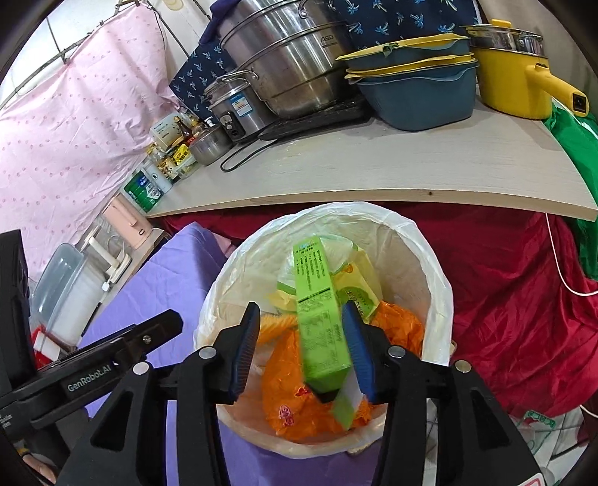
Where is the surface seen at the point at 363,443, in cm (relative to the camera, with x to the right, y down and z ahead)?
(3.9, 11.9, 10.3)

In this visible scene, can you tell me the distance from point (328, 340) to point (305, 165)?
311 millimetres

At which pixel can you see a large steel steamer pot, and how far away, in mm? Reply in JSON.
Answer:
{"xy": [292, 56], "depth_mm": 334}

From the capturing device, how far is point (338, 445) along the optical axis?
0.350 feet

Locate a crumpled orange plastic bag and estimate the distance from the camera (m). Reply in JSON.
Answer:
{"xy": [284, 374], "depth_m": 0.160}

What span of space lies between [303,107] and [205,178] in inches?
16.27

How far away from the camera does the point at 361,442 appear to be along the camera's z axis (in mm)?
103

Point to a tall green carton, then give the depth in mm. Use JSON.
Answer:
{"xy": [321, 299], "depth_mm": 152}

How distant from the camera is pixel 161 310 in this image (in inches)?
14.13

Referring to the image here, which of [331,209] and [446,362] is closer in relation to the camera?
[446,362]

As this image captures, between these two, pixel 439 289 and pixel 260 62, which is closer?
pixel 439 289

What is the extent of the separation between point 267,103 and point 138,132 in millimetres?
950

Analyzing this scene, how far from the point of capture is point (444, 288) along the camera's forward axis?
0.141m

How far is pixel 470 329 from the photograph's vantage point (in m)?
0.461

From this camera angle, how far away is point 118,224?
0.764m

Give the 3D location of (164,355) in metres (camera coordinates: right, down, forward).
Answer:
(-0.202, 0.154, 0.276)

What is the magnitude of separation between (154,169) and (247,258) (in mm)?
983

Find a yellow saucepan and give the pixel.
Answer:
(512, 82)

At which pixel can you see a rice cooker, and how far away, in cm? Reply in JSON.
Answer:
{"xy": [232, 112], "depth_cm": 62.7}

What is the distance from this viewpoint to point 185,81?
2.833ft

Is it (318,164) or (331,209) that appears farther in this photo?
(318,164)

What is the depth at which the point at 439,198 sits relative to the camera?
200 millimetres
